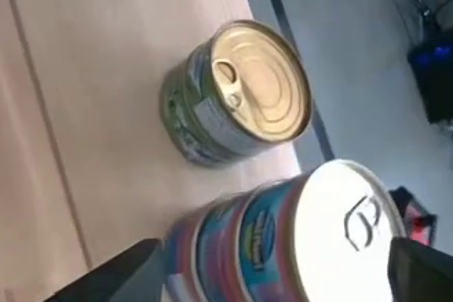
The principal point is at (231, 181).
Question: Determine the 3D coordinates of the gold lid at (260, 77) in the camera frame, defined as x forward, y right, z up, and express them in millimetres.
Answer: [289, 14, 65]

